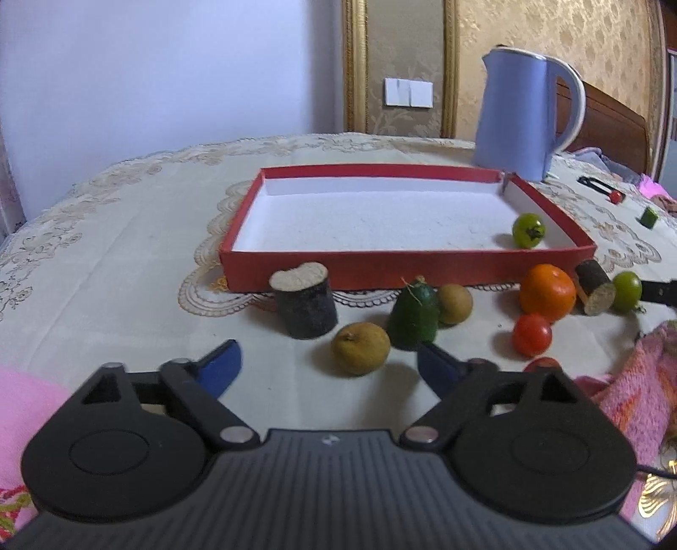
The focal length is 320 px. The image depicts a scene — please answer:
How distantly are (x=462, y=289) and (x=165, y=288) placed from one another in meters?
0.21

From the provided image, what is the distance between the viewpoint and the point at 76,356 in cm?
15.5

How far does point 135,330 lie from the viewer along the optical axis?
180mm

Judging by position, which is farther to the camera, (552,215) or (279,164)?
(279,164)

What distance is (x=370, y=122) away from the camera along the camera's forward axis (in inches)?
34.80

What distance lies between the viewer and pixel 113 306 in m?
0.20

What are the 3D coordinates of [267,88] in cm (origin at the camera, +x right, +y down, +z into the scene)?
(-19.0, -54.0, 82.8)

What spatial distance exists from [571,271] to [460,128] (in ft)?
3.18

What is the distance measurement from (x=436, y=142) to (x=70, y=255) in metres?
0.70

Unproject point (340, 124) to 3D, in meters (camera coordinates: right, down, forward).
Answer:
(0.031, -0.432, 0.885)

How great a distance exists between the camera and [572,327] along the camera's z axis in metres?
0.17

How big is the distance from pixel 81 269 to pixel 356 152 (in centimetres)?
44.9

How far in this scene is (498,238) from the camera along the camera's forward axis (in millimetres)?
274

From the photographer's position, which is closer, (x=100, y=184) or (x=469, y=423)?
(x=469, y=423)

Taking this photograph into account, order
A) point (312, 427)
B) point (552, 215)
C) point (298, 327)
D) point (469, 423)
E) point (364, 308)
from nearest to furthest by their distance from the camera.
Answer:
point (469, 423), point (312, 427), point (298, 327), point (364, 308), point (552, 215)

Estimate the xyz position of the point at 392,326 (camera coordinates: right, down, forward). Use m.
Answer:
(0.035, 0.033, 0.172)

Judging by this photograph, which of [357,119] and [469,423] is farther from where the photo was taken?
[357,119]

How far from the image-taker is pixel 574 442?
45 mm

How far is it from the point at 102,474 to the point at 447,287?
0.19 m

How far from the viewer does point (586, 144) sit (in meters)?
1.07

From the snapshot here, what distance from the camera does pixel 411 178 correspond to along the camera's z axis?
0.35 metres

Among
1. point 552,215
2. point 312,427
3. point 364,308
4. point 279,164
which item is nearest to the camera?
point 312,427

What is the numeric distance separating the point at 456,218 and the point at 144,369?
301 mm
